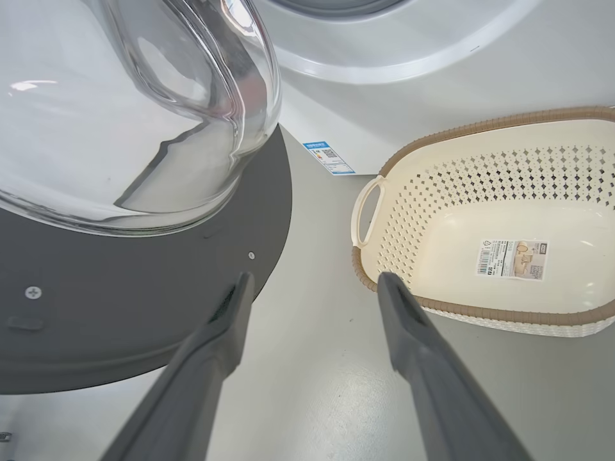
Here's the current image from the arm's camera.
<question>Tell me how far into the scene the surface at 295,41 sits, measured from the camera. Give it in inches. Number only.</question>
<answer>17.9</answer>
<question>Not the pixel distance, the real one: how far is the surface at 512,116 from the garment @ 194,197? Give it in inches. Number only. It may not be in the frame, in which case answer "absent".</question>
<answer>absent</answer>
<question>Compute the depth difference, the surface at 146,292 minus the surface at 8,265. Give it in inches. Number only.</question>
<answer>2.2</answer>
<question>Any blue label in view? True or false?</question>
<answer>True.</answer>
